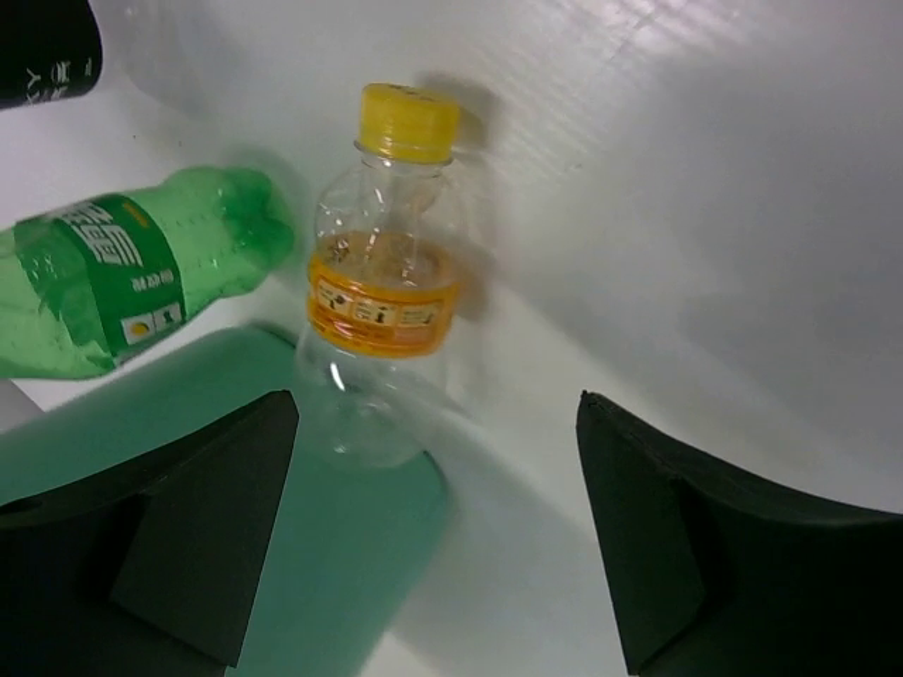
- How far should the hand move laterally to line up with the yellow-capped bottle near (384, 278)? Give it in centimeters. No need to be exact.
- left: 2 cm
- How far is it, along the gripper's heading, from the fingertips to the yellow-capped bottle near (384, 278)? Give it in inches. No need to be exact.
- ~2 in
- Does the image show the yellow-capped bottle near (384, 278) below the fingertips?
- no
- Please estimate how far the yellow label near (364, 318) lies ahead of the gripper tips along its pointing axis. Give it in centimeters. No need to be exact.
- ~5 cm
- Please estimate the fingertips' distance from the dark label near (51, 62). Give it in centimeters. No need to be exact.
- ~21 cm
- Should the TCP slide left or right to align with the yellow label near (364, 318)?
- left
